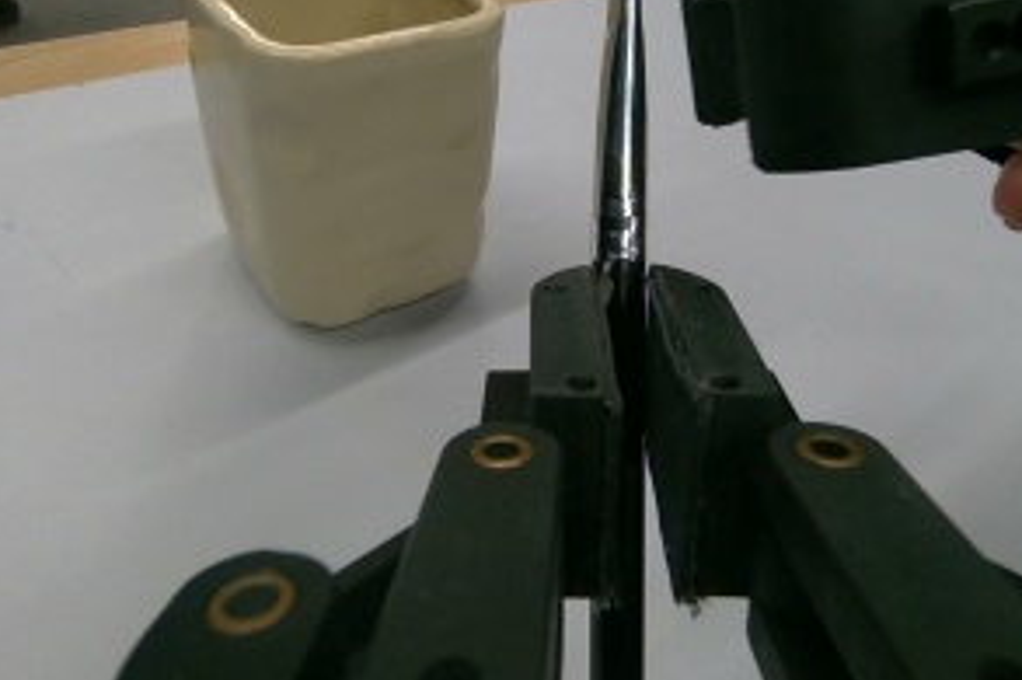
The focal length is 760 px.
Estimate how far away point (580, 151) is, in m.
0.380
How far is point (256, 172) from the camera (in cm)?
22.1
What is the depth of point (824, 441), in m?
0.072
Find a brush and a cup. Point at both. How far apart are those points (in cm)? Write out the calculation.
Brush: pixel (619, 95), depth ~ 9.2 cm
Cup: pixel (336, 116), depth ~ 20.8 cm
Offset across the image ~ 7.0 cm
Depth offset = 20.8 - 9.2 = 11.6 cm
Straight-line distance = sqrt(offset across the image**2 + depth offset**2) = sqrt(7.0**2 + 11.6**2) = 13.5 cm
